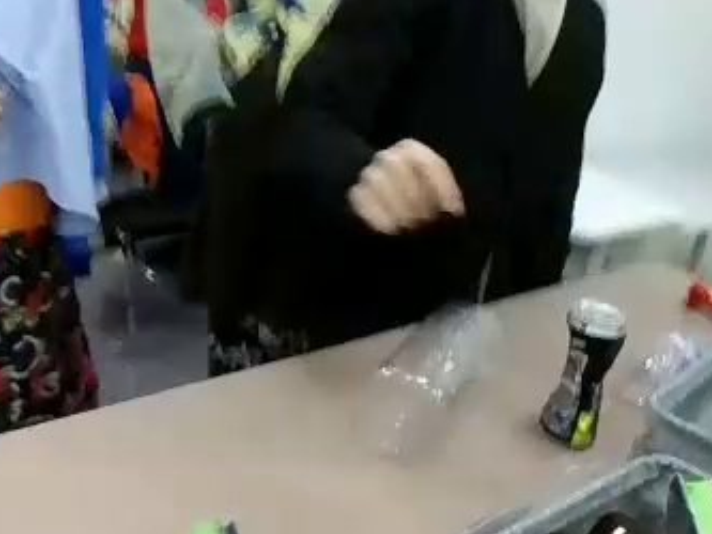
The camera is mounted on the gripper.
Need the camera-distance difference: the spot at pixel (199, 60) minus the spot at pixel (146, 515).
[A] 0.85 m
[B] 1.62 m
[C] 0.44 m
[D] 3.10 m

[A] 0.85 m

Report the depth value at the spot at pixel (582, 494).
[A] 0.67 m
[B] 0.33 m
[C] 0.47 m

[C] 0.47 m

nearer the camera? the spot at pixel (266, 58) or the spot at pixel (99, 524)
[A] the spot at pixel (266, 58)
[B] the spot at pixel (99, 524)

[B] the spot at pixel (99, 524)

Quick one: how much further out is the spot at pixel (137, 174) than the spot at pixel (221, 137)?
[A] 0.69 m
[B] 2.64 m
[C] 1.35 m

[C] 1.35 m

